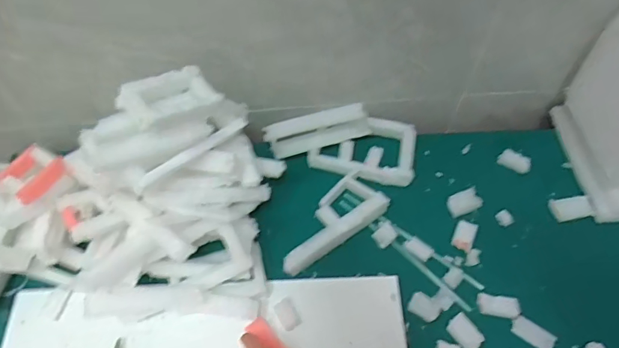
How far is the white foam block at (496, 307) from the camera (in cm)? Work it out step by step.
Edges: (476, 302), (520, 309)
Actual size ≈ 6.9 cm
Size in pixels = √((520 - 476)² + (309 - 302)²) = 45 px
Focal length ≈ 460 px
Distance from the camera = focal length · actual size / size in pixels = 460 · 6.9 / 45 = 70.5 cm
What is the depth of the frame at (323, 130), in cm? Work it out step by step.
Edges: (264, 141), (366, 112)
Actual size ≈ 18.7 cm
Size in pixels = √((366 - 264)² + (141 - 112)²) = 106 px
Distance from the camera = focal length · actual size / size in pixels = 460 · 18.7 / 106 = 81.2 cm
